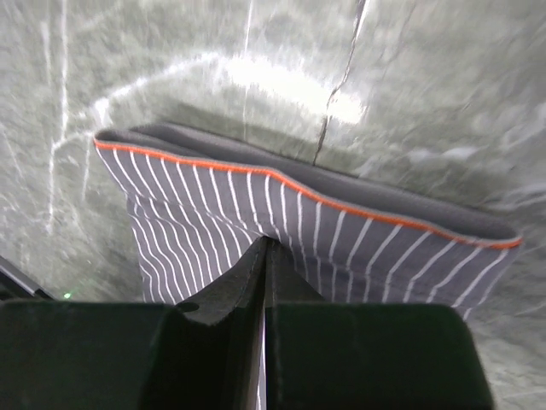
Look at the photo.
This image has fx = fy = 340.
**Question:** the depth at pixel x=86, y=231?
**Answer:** Close to 24.2 cm.

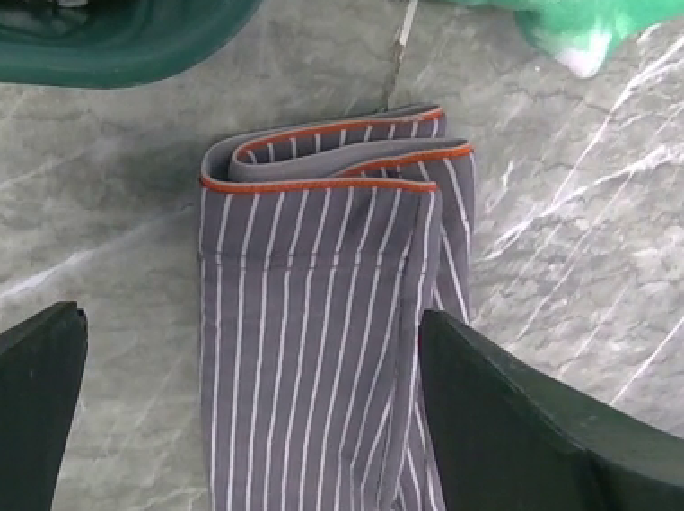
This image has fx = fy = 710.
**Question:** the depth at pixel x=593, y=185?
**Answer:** Close to 26.6 cm.

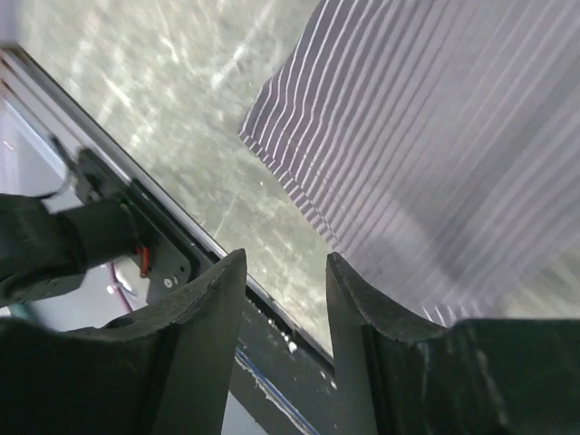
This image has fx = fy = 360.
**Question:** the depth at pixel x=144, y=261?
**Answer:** Close to 36.9 cm.

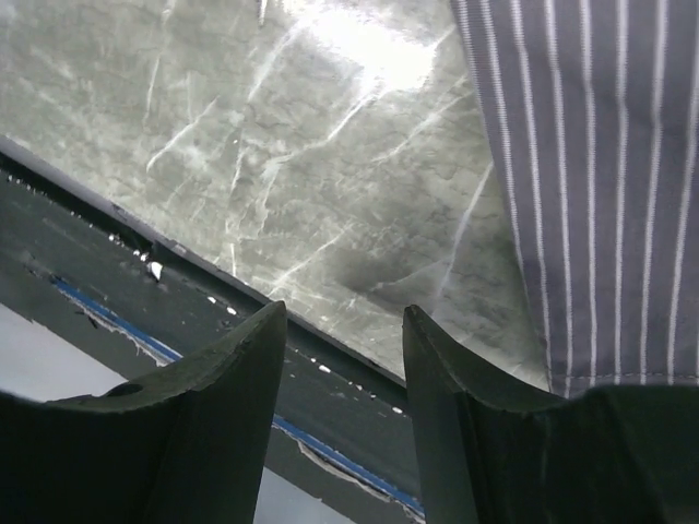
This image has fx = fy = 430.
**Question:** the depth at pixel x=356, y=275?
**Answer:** Close to 16.4 cm.

